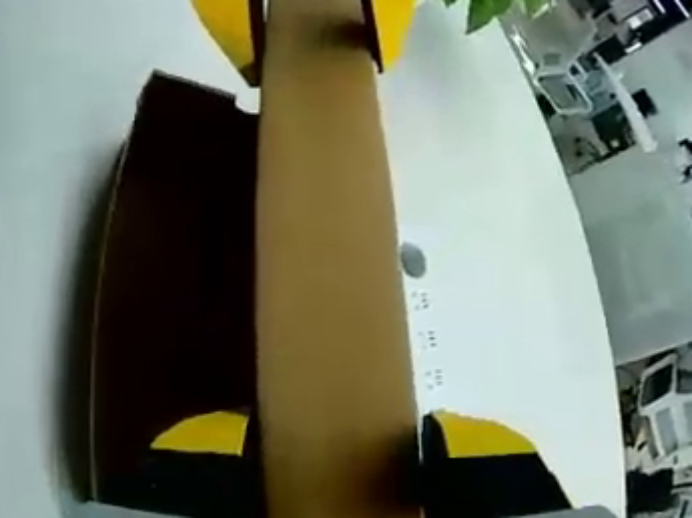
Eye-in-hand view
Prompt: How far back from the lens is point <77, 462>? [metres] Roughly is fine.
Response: About 0.21 metres.

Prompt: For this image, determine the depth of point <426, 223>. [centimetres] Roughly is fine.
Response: 49 centimetres.

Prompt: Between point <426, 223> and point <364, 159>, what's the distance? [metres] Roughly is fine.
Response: About 0.37 metres apart.

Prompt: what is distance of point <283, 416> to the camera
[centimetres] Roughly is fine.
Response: About 10 centimetres from the camera.

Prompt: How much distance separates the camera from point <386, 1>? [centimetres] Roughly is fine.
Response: About 13 centimetres.

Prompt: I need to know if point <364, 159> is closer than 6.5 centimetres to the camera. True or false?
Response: false

